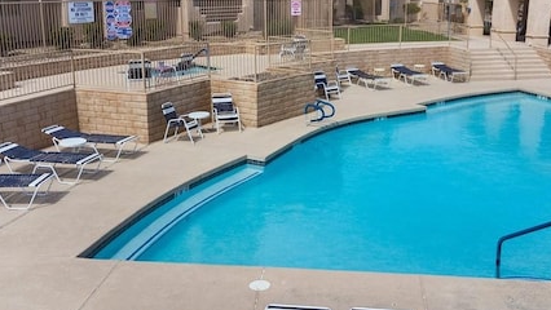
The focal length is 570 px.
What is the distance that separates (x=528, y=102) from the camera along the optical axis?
69.7 ft

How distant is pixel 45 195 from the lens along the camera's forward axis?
10948mm

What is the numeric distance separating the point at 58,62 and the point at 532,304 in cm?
1405

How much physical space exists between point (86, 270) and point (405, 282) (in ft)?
14.2

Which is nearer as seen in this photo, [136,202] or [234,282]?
[234,282]

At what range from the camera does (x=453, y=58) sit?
2499 centimetres

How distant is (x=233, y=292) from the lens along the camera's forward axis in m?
7.37

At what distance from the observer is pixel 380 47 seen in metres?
25.1

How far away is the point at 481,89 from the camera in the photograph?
22065mm

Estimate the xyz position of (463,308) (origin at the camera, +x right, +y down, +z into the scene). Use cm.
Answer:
(228, 185, 687)

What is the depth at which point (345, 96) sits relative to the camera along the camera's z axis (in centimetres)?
2050

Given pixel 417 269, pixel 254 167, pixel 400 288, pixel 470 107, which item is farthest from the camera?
pixel 470 107

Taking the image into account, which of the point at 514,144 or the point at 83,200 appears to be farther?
the point at 514,144

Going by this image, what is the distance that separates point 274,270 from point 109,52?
34.4 ft

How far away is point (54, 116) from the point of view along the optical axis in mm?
14376

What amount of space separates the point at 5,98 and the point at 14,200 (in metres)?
3.70

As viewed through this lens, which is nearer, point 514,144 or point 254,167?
point 254,167

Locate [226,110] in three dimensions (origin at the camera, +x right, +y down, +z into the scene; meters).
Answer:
(-1.34, -1.24, 15.88)

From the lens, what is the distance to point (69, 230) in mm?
9348

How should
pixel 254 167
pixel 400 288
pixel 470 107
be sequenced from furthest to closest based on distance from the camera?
1. pixel 470 107
2. pixel 254 167
3. pixel 400 288

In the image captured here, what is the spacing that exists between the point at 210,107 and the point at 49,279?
31.2 feet

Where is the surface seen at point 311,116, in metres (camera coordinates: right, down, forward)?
(1.10, -1.17, 17.41)

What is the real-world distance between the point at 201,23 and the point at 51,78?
6.87 m
